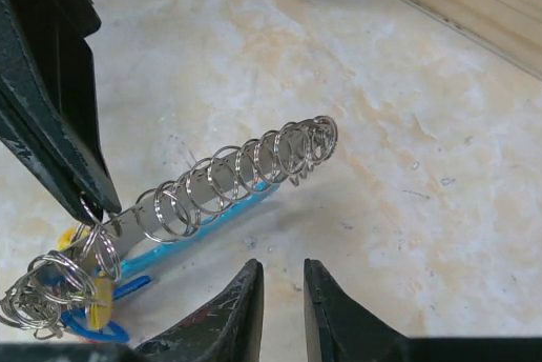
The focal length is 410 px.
**Distance the end effector must still advance to come level with the coil at (57, 282), in centimeters? Leave out the unit.**
0.5

**Find the left/right offset of the coil at (57, 282) relative to the tips of the gripper. Answer in centimeters. Leave out the unit. Positive means right.**
-9.4

